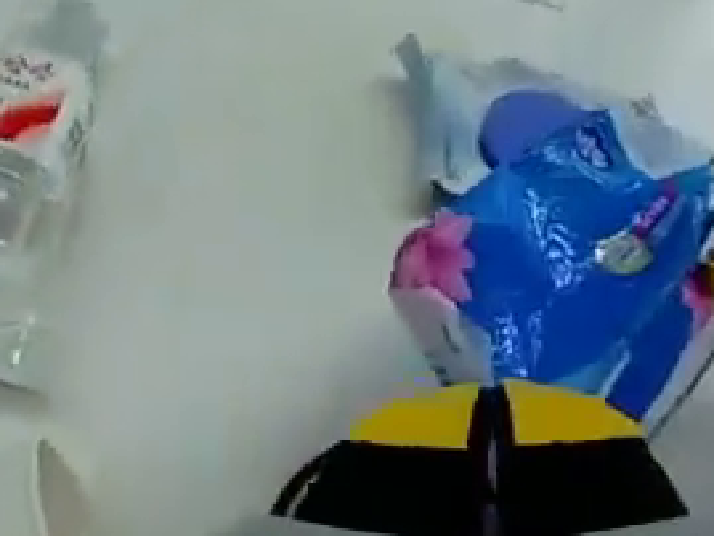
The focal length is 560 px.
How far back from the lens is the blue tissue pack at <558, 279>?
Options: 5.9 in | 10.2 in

5.9 in

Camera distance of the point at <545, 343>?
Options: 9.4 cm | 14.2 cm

14.2 cm

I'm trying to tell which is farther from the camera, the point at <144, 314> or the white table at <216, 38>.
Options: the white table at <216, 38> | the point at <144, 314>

the white table at <216, 38>

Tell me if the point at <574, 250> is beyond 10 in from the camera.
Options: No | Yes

No

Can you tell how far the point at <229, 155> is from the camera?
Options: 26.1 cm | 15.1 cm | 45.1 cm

26.1 cm

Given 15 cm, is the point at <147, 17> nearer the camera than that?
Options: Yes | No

No

